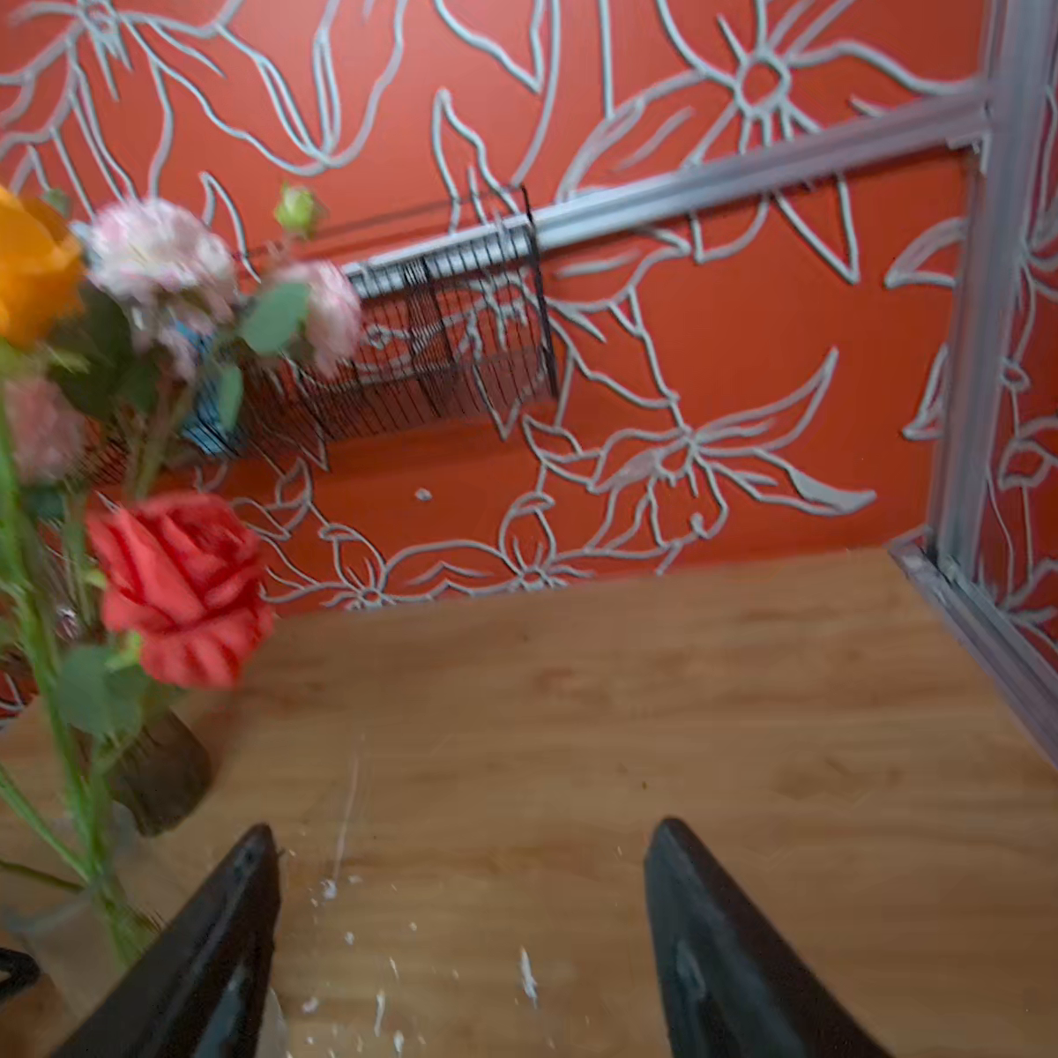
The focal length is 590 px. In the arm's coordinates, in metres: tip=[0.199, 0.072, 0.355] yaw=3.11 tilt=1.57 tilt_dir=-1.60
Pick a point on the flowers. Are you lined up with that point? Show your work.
Flowers: pixel (180, 588)
Going straight down, the gripper lands: below the picture
Offset right in the picture ~ -0.128 m
Offset up in the picture ~ 0.148 m
Picture right, in the arm's axes = (cos(yaw), sin(yaw)) = (cos(3.11), sin(3.11)) = (-1.000, 0.032)
Picture up, in the arm's axes = (-sin(yaw), cos(yaw)) = (-0.032, -1.000)
Move = offset right * picture right + offset up * picture up = -0.128 * (-1.000, 0.032) + 0.148 * (-0.032, -1.000) = (0.123, -0.152) m
Goal = tip + move = (0.199, 0.072) + (0.123, -0.152) = (0.322, -0.080) m
Length of the move = sqrt(0.123**2 + (-0.152)**2) = 0.196 m
Lined up (within 0.02 m)? 0.196 >= 0.02, so no
